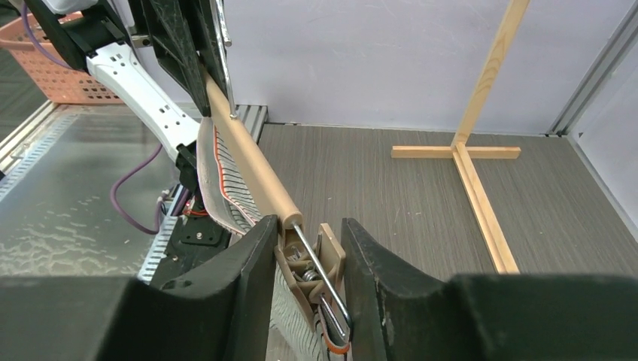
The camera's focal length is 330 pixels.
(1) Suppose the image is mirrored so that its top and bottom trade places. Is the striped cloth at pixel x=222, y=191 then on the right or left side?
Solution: left
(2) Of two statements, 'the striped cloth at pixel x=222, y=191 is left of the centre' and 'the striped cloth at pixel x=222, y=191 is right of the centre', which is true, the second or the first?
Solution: the first
